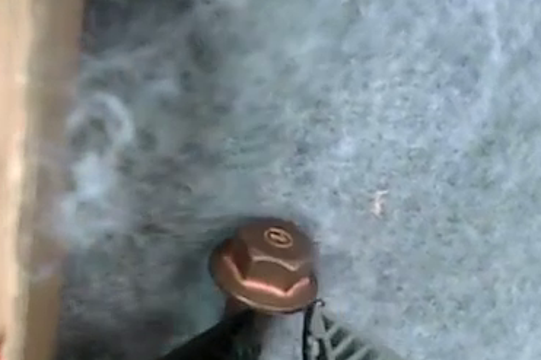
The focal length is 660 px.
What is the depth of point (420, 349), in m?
0.143
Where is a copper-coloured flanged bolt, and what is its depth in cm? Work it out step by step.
Position in the image: (261, 264)
Edges: (210, 265), (312, 265)
Size in the image = 312 - 210 = 102 px
True size: about 1.8 cm
Depth = focal length * true size / size in the image = 660 * 1.8 / 102 = 11.6 cm
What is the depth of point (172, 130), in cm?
10.1
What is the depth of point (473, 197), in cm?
12.4
